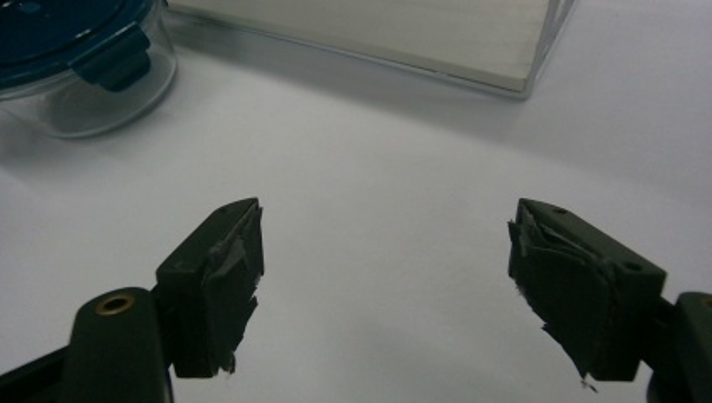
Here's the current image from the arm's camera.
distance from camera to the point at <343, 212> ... 8.3 inches
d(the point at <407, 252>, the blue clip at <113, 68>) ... 8.8 inches
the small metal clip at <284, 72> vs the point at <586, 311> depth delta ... Not in frame
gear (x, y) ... Gear not found
